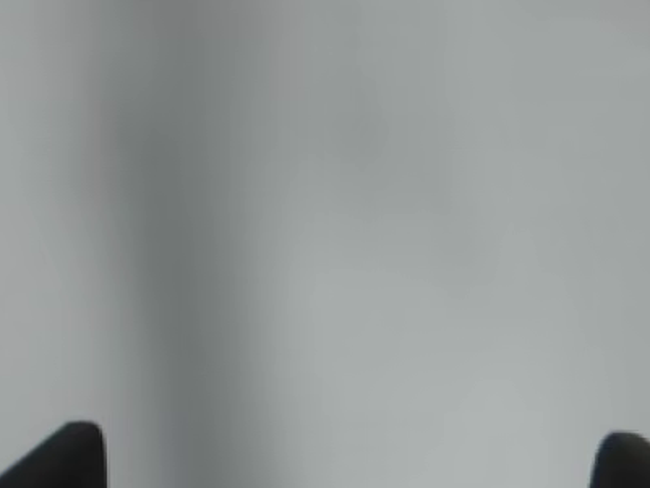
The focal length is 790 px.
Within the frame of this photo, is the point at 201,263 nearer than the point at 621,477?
No

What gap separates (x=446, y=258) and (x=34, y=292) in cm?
18.8

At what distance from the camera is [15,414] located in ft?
1.205

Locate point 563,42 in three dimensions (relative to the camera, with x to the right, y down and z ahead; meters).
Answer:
(0.106, -0.090, 0.357)

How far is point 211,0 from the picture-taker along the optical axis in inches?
14.47

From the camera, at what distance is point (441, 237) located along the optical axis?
1.173 feet

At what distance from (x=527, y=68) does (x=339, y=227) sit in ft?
0.361

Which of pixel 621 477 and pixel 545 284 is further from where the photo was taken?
pixel 545 284

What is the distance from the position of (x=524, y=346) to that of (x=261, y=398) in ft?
0.394

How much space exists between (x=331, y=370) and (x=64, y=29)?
19.8 centimetres

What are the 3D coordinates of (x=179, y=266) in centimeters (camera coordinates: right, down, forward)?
(-6.6, 1.0, 36.5)

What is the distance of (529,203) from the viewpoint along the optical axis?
0.356m

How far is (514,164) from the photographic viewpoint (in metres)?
0.357

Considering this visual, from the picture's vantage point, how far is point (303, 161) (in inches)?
14.27

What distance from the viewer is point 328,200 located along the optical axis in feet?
1.185

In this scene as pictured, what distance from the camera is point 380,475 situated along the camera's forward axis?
0.356 m

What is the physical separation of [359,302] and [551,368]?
0.297 ft

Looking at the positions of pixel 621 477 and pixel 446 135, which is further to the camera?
pixel 446 135

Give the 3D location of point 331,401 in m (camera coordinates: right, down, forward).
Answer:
(0.003, 0.071, 0.359)

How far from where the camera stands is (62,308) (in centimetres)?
36.7

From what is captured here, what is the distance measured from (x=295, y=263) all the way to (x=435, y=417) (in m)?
0.093
